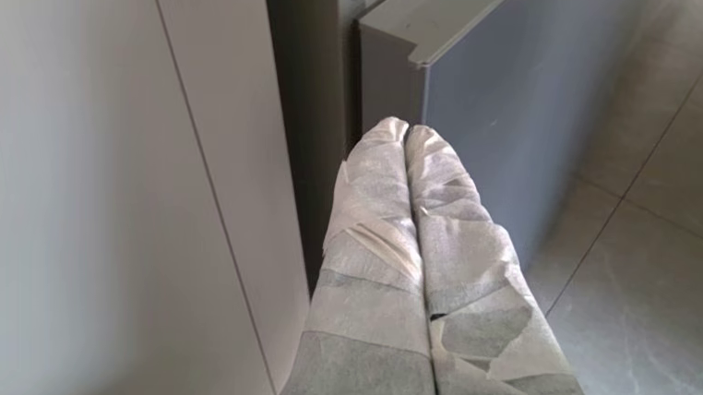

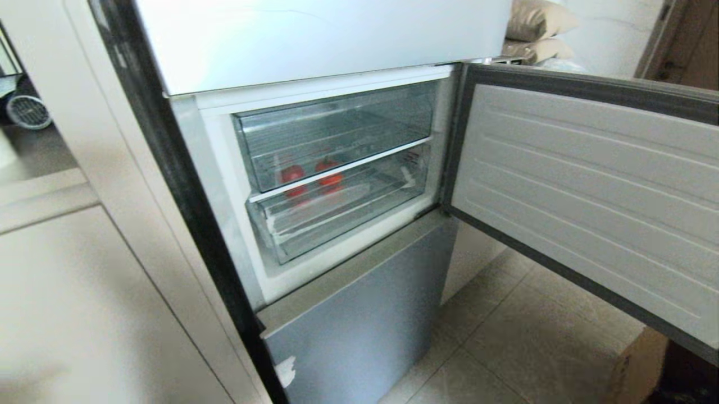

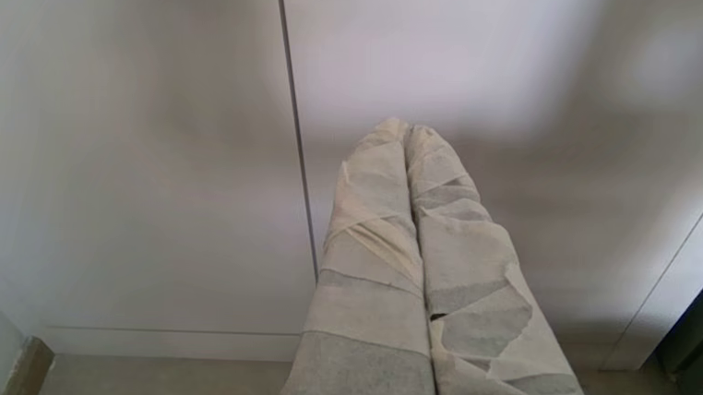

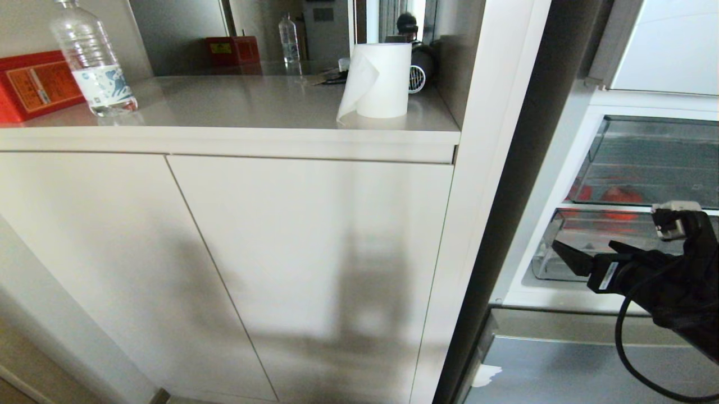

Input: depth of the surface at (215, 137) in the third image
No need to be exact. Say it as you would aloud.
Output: twenty-four inches
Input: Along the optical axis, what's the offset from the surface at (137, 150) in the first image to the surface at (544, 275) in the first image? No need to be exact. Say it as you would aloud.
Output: thirty-four inches
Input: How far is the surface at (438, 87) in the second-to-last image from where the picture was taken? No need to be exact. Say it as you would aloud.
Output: twenty-two inches
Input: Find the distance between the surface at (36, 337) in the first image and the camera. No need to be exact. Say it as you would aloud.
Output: eleven inches
